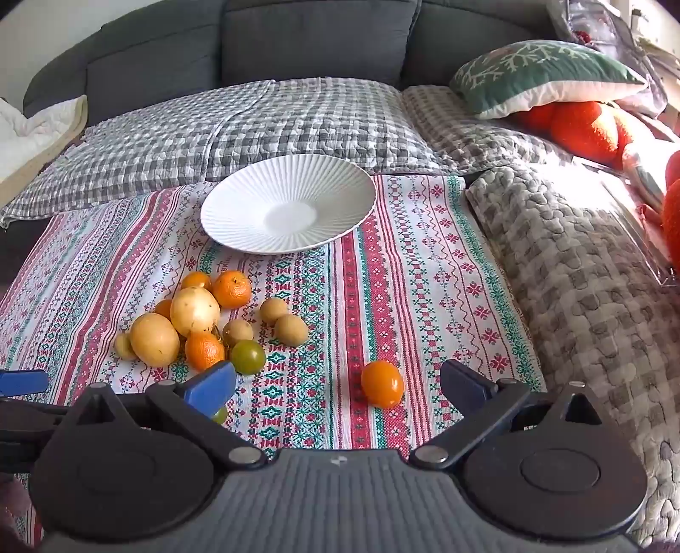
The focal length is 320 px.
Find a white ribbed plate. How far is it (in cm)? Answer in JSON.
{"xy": [284, 204], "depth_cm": 40.2}
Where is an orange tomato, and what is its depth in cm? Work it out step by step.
Position in the image: (381, 379)
Edge pixels: (373, 361), (392, 407)
Span in the image = √((392 − 373)² + (407 − 361)²) = 50 px
Actual span ≈ 3.7 cm
Depth = focal length × actual span / span in the image = 320 × 3.7 / 50 = 23.7 cm
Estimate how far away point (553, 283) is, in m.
0.26
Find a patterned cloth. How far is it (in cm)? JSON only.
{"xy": [603, 323], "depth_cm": 19.9}
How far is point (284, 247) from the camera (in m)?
0.31
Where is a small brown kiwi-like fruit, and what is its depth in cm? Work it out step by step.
Position in the image: (291, 331)
Edge pixels: (274, 326), (308, 334)
Span in the image = √((308 − 274)² + (334 − 326)²) = 35 px
Actual span ≈ 3.0 cm
Depth = focal length × actual span / span in the image = 320 × 3.0 / 35 = 27.4 cm
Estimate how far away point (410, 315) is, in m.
0.28
